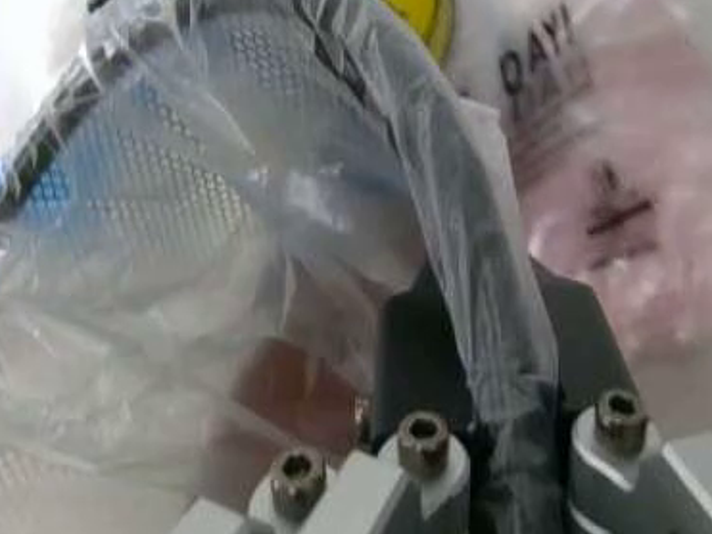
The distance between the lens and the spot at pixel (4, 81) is 49.0cm.
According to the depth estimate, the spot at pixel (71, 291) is 19.5cm from the camera.
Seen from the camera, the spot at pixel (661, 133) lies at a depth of 27.0cm.
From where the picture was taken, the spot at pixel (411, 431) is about 9.2cm away.
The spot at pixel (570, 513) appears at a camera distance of 9.3cm.
